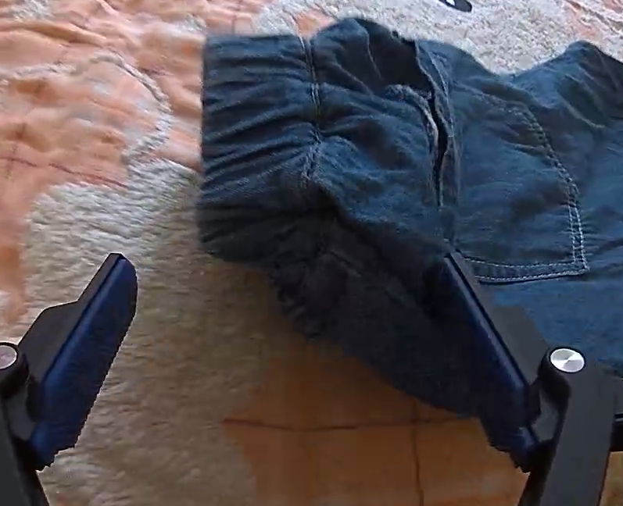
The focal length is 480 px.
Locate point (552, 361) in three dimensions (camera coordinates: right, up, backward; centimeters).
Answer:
(4.3, -2.1, -7.7)

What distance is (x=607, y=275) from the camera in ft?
0.63

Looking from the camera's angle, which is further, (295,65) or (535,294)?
(535,294)

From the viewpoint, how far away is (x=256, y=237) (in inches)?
5.34

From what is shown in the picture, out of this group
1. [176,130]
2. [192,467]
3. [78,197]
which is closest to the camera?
[192,467]

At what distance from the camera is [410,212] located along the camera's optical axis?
125 millimetres

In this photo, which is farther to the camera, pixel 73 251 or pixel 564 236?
pixel 564 236

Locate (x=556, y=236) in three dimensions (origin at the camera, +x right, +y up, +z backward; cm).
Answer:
(10.7, 0.2, -19.2)

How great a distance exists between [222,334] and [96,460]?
0.196 feet

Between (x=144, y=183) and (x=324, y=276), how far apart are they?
0.281 ft

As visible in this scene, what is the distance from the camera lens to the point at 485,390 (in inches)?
3.41

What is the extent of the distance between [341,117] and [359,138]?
10 mm

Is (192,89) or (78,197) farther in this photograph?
(192,89)

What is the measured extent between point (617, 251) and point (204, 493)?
0.20 meters

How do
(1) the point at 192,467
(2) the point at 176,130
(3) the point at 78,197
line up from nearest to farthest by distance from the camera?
(1) the point at 192,467 → (3) the point at 78,197 → (2) the point at 176,130

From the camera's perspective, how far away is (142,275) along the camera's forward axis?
15.6 cm

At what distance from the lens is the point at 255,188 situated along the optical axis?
129mm

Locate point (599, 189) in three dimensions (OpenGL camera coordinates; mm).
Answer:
(153, 25, -222)

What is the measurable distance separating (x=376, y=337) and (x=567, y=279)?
102mm

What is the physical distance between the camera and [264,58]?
14.7 cm

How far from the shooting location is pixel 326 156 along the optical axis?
0.414ft

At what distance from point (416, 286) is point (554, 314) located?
0.282 feet

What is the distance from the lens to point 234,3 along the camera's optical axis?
9.71 inches
